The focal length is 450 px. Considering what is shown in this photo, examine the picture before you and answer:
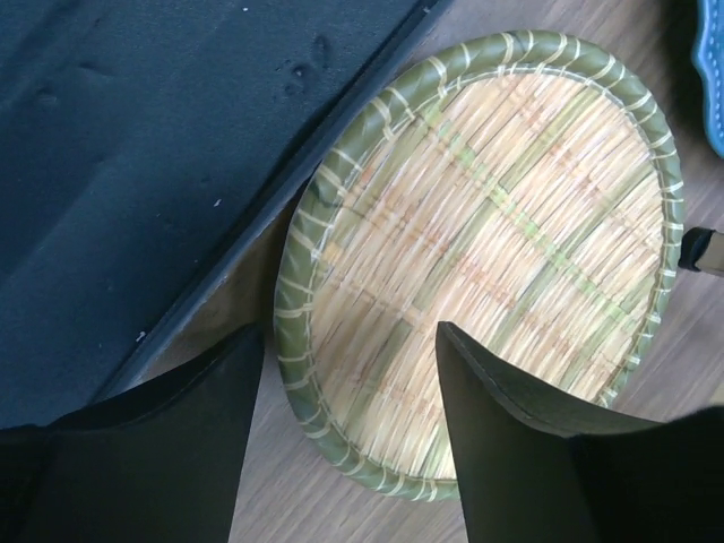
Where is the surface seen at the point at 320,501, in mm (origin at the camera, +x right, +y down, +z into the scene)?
(-19, 96, 186)

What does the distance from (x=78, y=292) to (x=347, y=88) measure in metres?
0.10

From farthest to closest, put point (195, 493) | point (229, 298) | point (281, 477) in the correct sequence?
point (281, 477) > point (229, 298) > point (195, 493)

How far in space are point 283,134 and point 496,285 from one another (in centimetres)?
10.0

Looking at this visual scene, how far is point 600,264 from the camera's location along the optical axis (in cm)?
19.1

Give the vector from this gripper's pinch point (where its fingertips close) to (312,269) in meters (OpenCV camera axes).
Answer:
(-0.009, -0.021, -0.018)

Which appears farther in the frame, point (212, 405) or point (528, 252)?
point (528, 252)

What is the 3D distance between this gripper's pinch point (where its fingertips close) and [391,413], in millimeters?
41

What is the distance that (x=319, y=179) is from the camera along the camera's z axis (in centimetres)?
12.1

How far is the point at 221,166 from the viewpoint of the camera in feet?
0.43

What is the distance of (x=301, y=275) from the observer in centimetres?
12.8

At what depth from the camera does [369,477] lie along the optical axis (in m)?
0.16

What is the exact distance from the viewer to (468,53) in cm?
12.7

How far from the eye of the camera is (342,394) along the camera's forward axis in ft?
0.50

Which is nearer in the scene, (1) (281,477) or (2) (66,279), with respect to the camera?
(2) (66,279)

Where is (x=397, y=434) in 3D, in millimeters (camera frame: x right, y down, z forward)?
(12, 62, 169)

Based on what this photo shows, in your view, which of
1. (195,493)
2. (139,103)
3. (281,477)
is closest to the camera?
(195,493)

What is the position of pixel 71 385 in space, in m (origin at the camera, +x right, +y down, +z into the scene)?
(-0.089, 0.034, 0.134)

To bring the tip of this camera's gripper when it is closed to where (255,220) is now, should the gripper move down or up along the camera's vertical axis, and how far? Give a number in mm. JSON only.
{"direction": "up", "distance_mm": 37}

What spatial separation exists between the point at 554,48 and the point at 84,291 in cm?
15.9

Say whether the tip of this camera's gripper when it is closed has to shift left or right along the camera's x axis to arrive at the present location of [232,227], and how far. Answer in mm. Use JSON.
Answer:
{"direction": "left", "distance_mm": 36}

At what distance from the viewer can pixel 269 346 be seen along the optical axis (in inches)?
6.09

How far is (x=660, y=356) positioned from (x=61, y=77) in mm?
301

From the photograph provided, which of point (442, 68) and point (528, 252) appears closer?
point (442, 68)

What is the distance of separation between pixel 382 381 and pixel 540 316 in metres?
0.08

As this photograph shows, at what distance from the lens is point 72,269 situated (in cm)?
12.4

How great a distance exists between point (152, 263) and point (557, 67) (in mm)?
142
